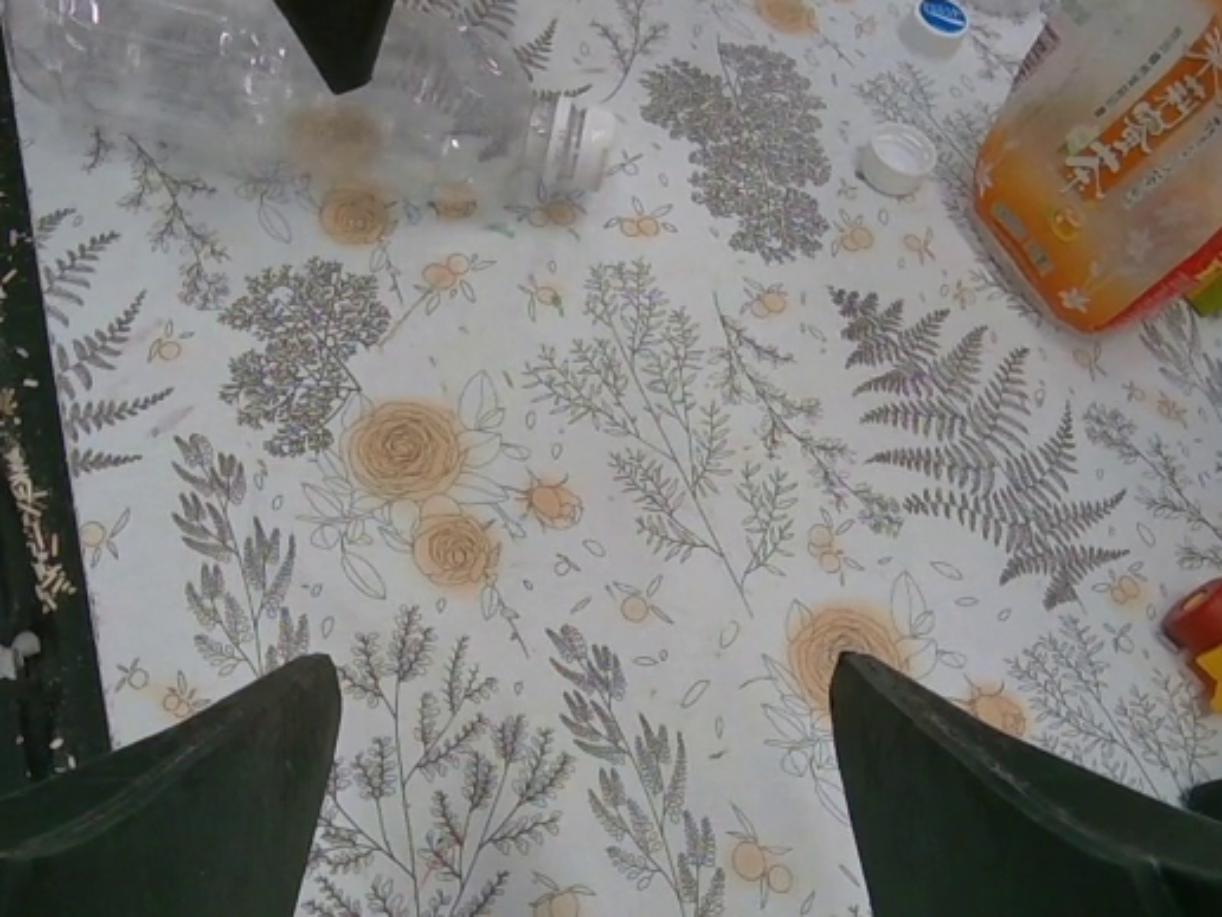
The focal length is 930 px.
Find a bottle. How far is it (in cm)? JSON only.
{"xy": [195, 62], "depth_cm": 38.1}
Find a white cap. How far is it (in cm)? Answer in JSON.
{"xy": [901, 155], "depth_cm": 42.1}
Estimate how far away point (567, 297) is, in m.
0.36
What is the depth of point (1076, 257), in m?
0.37
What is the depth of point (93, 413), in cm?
31.4
